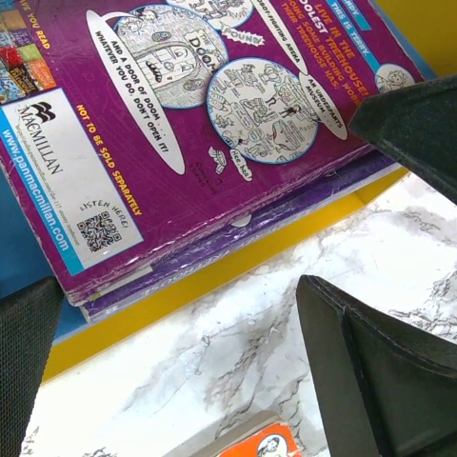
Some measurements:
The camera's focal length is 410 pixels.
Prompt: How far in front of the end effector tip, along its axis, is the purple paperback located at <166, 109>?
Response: 6.2 centimeters

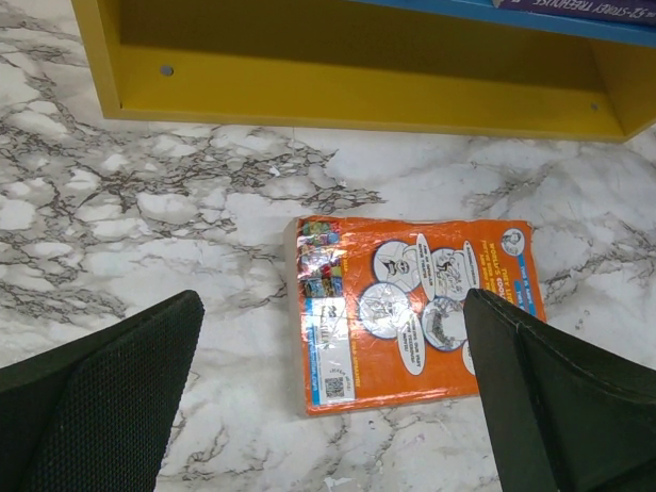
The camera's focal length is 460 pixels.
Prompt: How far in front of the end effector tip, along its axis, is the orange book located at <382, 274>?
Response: 11.0 centimeters

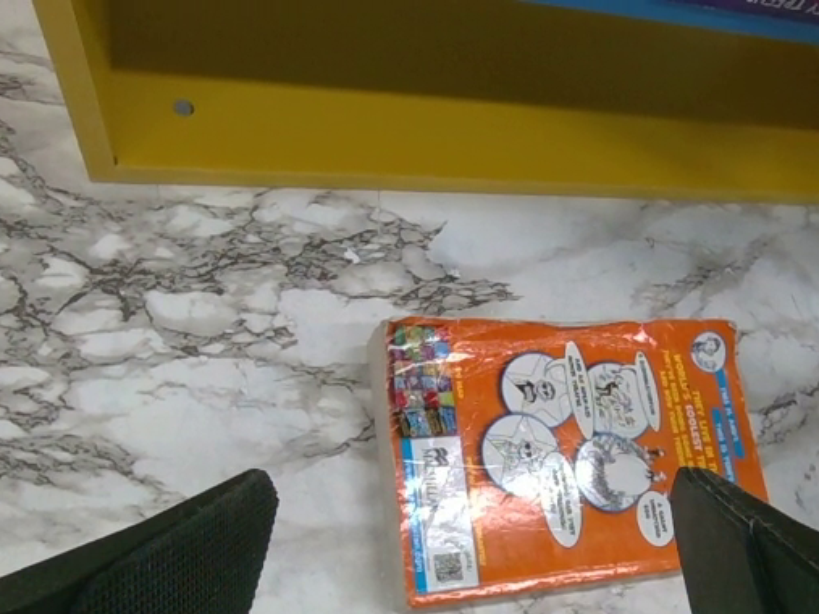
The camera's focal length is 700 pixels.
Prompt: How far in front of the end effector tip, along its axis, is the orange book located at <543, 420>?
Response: 12.6 centimeters

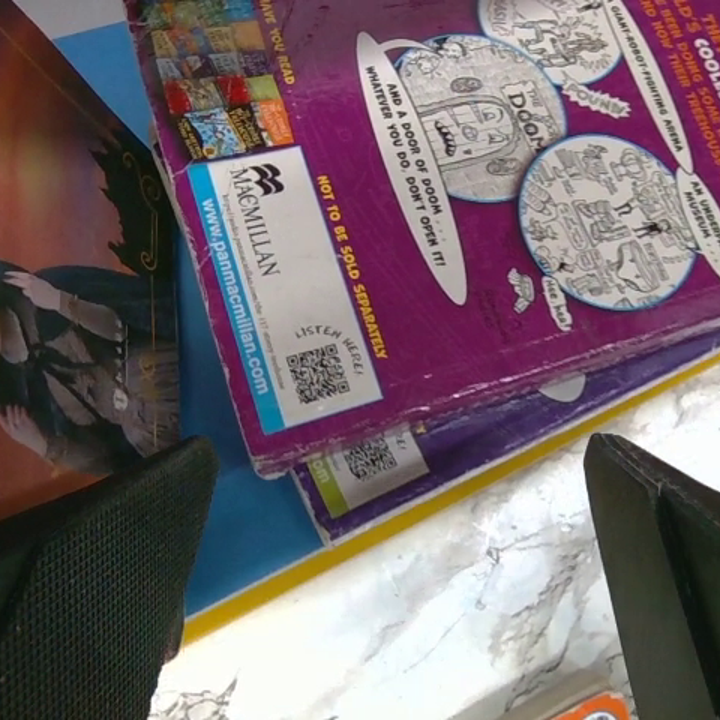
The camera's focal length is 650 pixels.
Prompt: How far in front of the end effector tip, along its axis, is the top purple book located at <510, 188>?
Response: 6.5 centimeters

